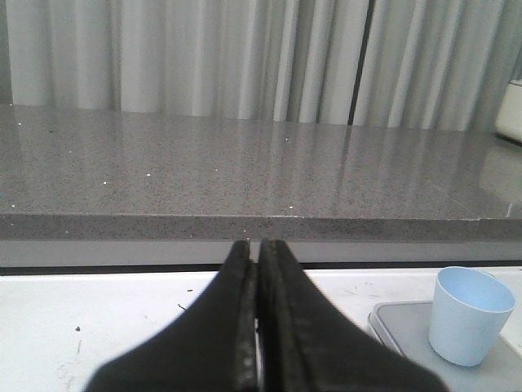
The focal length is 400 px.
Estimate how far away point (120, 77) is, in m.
1.14
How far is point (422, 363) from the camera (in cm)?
43.0
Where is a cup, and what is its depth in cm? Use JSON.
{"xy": [470, 335], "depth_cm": 40.8}
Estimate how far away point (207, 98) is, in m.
1.17
